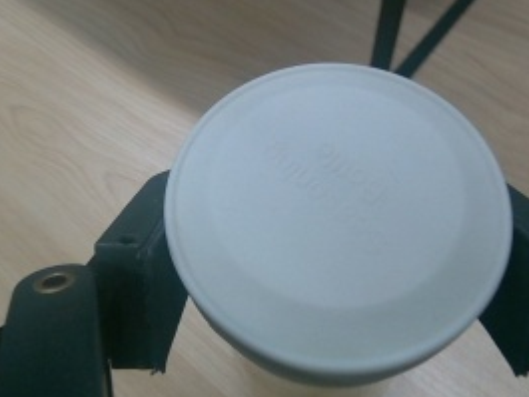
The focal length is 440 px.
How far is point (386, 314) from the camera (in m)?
0.069
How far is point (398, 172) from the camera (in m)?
0.083
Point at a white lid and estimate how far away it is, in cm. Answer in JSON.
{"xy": [340, 222], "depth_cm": 7.8}
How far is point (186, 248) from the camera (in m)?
0.075
